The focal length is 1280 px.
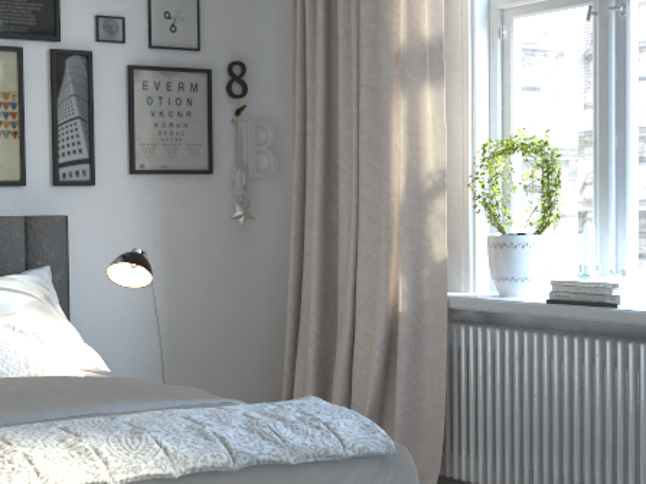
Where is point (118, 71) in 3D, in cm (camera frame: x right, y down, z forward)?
(-78, -65, 485)

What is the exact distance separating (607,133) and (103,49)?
1.90m

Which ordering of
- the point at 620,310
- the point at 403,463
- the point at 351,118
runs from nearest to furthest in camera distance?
the point at 403,463
the point at 620,310
the point at 351,118

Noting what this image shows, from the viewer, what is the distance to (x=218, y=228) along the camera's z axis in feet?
16.8

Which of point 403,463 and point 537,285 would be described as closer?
point 403,463

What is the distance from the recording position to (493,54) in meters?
4.57

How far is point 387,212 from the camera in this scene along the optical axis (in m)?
4.50

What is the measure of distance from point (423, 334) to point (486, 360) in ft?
0.86

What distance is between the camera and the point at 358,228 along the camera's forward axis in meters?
4.67

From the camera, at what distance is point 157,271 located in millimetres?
4965

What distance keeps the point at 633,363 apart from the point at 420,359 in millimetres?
883

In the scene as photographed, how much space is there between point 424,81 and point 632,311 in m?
1.15

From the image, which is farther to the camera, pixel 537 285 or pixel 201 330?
pixel 201 330

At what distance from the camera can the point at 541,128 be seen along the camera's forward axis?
4463 millimetres

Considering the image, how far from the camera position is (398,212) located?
455 centimetres

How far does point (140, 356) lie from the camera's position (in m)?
4.93

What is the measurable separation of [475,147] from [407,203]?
0.34 meters

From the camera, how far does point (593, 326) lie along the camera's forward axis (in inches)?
163

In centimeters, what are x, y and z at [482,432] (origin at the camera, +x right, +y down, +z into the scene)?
(54, 65, 435)

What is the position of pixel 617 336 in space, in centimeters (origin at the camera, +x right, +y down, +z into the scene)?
(91, 29, 398)

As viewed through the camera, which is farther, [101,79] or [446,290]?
[101,79]

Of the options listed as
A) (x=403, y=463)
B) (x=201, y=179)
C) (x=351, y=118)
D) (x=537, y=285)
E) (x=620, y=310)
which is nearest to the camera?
(x=403, y=463)

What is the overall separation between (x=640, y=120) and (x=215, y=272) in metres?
1.83
